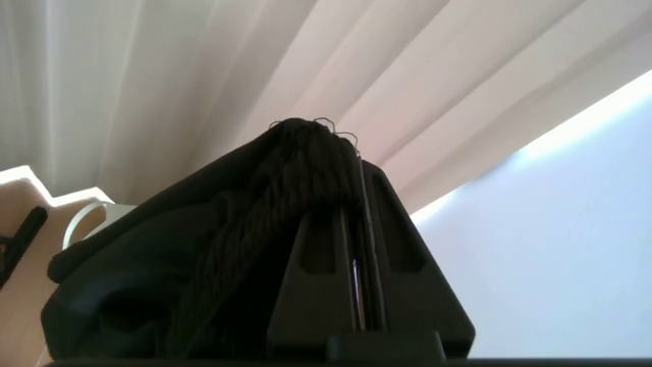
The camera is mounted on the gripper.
For the spot at pixel [538, 171] versus the spot at pixel [33, 157], closer to the camera is the spot at pixel [538, 171].
The spot at pixel [304, 103] lies at roughly 29.9 inches from the camera.
Relative to the camera, the spot at pixel [354, 123] sits at a depth of 31.8 inches.
The spot at pixel [54, 159] appears at a camera distance of 35.7 inches.
The distance between the lens and the spot at pixel [575, 137] is 29.6 inches.
The distance from the camera to the spot at pixel [210, 111] is 32.1 inches.
The distance from the spot at pixel [575, 137] to the spot at pixel [538, 171] is 4.1 inches.
